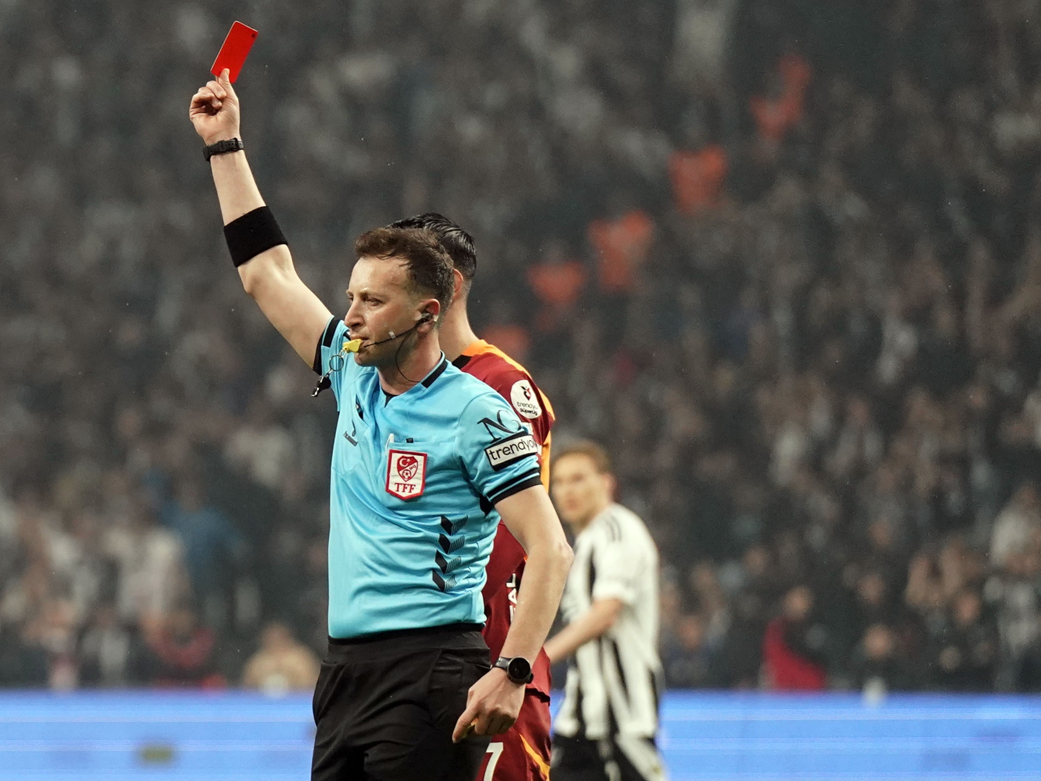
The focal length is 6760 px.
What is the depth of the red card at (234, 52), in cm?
1280.0
